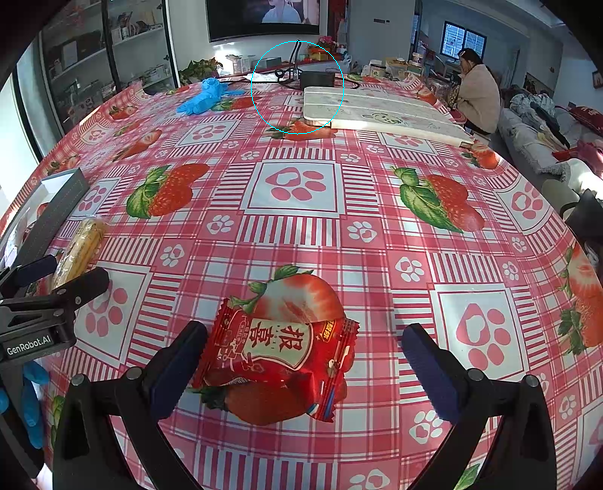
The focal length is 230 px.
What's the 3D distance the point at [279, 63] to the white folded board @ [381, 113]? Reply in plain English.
Around 251.3 cm.

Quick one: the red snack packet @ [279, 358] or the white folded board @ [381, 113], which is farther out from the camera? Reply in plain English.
The more distant is the white folded board.

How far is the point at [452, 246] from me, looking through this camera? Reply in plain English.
Roughly 14.3 cm from the viewpoint.

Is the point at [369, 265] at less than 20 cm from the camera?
yes

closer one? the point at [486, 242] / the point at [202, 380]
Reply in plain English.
The closer one is the point at [202, 380].

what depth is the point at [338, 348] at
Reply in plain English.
About 10.6 cm from the camera.

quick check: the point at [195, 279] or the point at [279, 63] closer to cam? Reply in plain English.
Closer: the point at [195, 279]

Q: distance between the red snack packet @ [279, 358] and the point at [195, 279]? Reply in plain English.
roughly 6.9 cm

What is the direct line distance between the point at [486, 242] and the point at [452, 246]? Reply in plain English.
Roughly 4.1 cm.

